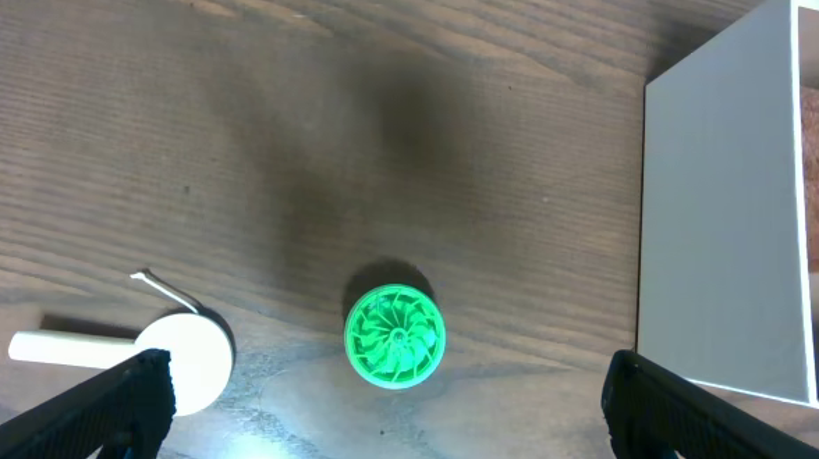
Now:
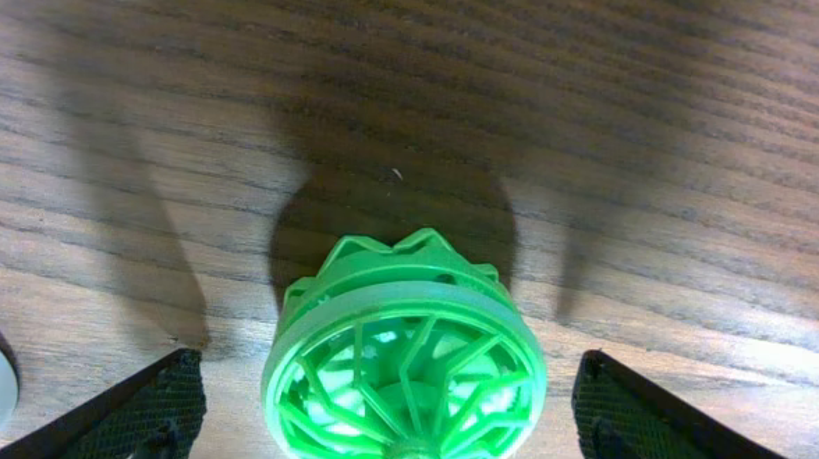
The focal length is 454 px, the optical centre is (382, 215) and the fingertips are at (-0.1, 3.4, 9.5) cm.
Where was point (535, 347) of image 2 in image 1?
[432, 307]
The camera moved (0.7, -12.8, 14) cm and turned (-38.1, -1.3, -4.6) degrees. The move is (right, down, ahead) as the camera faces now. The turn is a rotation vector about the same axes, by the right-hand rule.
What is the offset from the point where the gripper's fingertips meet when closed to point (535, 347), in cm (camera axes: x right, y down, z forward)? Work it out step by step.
In image 1: (432, 307)
Lens distortion: small
Corrected for the turn = (432, 307) rotated by (38.1, 1.3, 4.6) degrees = (453, -8)
Disparity in y = -8 - 347 = -355 px
Pixels from centre = -8 - 215 = -223 px
Depth = (focal length × move down - pixels from centre × move ahead) / disparity = (454 × (-12.8) - (-223) × 14) / (-355) = (-5811.2 - (-3122)) / (-355) = -2689.2 / (-355) = 7.6 cm
Right of the camera = (x - centre x) × depth / focal length = (535 - 382) × 7.6 / 454 = 2.6 cm
Down from the camera = (y - centre y) × depth / focal length = (347 - 215) × 7.6 / 454 = 2.2 cm
Offset = (right, down, depth) - fingertips = (2.6, 2.2, 7.6) - (-0.1, 3.4, 9.5) = (2.7, -1.2, -1.9) cm
Between the fingers? no
